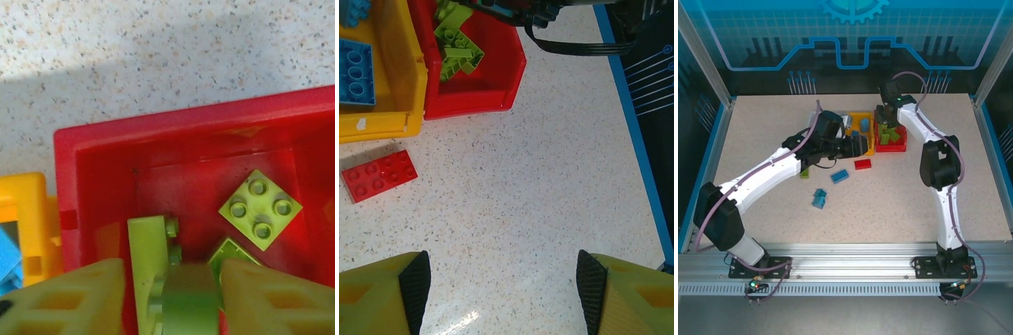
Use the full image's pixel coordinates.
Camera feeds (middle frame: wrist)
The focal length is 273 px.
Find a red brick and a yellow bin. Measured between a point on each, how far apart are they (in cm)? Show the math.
Red brick: pixel (379, 177), depth ≈ 25.9 cm
Yellow bin: pixel (347, 128), depth ≈ 23.5 cm
Gap in the image plane ≈ 4.6 cm
Depth gap = 25.9 − 23.5 = 2.4 cm
Straight-line distance = √(gap in the image plane² + depth gap²) = √(4.6² + 2.4²) = 5.2 cm
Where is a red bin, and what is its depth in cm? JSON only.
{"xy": [473, 105], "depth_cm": 31.6}
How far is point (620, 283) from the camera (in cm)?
6.7
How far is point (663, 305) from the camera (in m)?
0.067
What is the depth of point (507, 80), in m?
0.336
